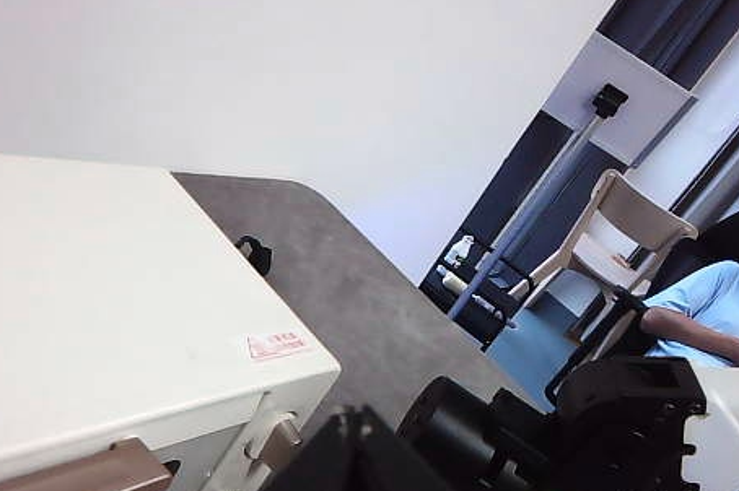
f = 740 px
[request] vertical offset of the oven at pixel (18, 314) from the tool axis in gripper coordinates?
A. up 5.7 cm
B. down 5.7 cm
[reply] B
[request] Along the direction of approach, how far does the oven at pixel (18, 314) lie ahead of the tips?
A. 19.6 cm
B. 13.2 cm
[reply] A
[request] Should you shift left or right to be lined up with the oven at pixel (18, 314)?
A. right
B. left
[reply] B
